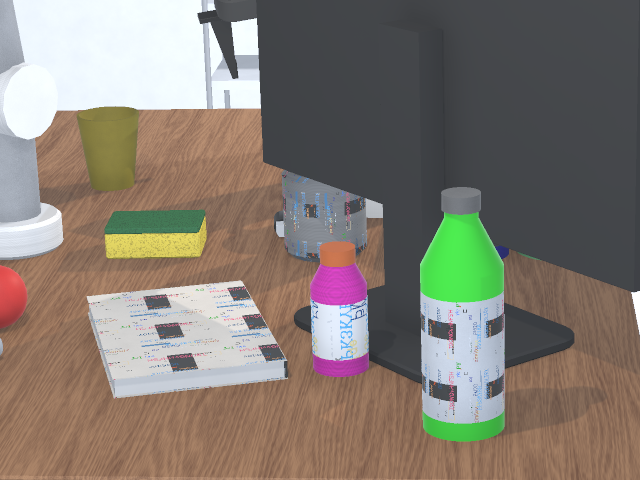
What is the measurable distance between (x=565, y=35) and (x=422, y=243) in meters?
0.250

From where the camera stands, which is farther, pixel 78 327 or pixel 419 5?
pixel 78 327

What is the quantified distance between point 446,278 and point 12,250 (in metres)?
0.646

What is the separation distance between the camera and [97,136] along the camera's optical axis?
6.991 feet

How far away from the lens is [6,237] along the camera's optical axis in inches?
75.41

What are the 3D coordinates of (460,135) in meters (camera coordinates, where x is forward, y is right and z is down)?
(1.587, 0.118, -0.088)

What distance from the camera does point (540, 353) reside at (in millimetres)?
1615

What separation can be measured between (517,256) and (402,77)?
35.2 cm

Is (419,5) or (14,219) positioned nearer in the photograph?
(419,5)

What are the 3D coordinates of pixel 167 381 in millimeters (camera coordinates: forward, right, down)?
(1571, -127, 118)

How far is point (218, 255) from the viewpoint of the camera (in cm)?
191.8

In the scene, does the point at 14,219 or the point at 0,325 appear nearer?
the point at 0,325

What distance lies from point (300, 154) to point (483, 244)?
40.3 centimetres

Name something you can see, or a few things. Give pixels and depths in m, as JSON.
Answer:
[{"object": "sponge", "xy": [155, 234], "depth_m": 1.907}, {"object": "cup", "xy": [110, 146], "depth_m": 2.135}]

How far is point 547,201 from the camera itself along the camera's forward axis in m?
1.513

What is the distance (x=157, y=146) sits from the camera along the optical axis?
234.1 centimetres

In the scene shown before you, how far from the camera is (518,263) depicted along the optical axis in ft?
6.108

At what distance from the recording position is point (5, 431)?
150.5cm
